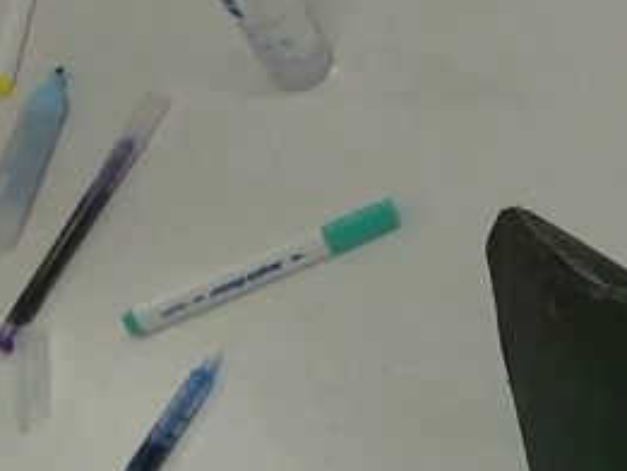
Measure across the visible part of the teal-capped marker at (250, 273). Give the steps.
Actual span ≈ 12.3 cm
Edges: (125, 327), (397, 211)
Span in pixels = √((397 − 125)² + (327 − 211)²) = 296 px
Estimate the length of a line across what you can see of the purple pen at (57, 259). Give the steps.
Actual span ≈ 14.3 cm
Edges: (1, 350), (161, 93)
Span in pixels = √((161 − 1)² + (350 − 93)²) = 303 px
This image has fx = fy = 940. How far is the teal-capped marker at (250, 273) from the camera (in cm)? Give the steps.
Distance from the camera = focal length × actual span ÷ span in pixels = 940 × 12.3 ÷ 296 = 39.1 cm
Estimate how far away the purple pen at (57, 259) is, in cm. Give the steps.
Distance from the camera = focal length × actual span ÷ span in pixels = 940 × 14.3 ÷ 303 = 44.4 cm
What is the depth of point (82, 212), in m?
0.441
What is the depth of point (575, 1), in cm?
40.9
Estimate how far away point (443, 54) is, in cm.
42.0
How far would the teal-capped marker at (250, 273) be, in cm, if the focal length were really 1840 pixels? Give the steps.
Distance from the camera = focal length × actual span ÷ span in pixels = 1840 × 12.3 ÷ 296 = 76.5 cm
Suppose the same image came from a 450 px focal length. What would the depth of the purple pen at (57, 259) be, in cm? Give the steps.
Distance from the camera = focal length × actual span ÷ span in pixels = 450 × 14.3 ÷ 303 = 21.2 cm
